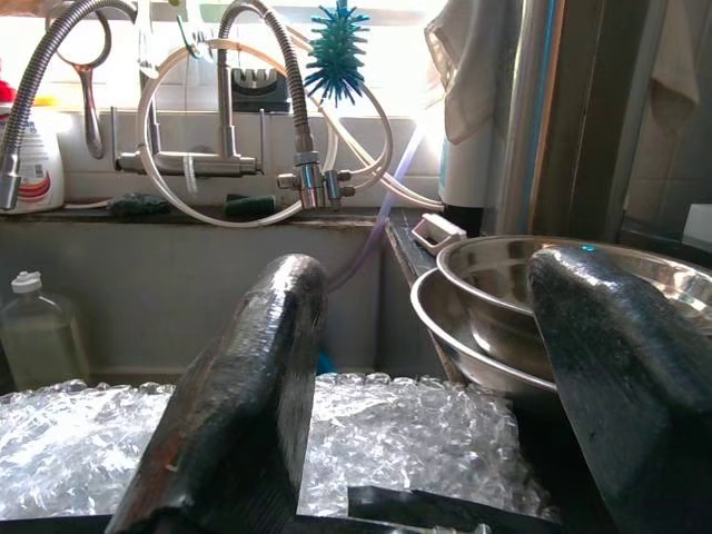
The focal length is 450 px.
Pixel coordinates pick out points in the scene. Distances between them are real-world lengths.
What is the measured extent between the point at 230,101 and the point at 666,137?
50.3cm

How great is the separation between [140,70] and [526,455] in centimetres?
56.8

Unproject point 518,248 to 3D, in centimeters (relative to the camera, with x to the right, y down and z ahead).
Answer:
(10.2, -0.9, 27.6)

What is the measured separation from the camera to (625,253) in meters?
0.26

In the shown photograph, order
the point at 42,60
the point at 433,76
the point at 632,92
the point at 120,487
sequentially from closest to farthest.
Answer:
the point at 120,487
the point at 632,92
the point at 42,60
the point at 433,76

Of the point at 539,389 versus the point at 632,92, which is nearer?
the point at 539,389

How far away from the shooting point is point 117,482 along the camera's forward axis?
0.409ft

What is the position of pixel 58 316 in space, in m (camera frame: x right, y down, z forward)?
(-0.366, 0.066, 0.546)

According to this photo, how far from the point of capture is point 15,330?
52.6 cm

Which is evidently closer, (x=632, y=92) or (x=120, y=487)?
(x=120, y=487)

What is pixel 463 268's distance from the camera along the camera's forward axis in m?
0.25

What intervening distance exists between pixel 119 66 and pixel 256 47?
0.21 m

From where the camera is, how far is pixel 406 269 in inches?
15.39

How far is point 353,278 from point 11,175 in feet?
1.23

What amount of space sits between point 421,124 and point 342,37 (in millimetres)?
195

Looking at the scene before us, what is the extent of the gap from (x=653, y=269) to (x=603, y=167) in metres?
0.15

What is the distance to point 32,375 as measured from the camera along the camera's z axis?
55.0 cm

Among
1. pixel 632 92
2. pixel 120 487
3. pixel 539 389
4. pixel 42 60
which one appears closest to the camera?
pixel 120 487

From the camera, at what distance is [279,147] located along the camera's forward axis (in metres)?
0.57

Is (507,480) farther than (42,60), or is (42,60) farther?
(42,60)

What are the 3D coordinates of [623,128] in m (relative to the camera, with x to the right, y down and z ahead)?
(0.215, -0.107, 0.354)

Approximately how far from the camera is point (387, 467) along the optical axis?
5.26 inches

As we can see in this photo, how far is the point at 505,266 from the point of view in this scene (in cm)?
26.5
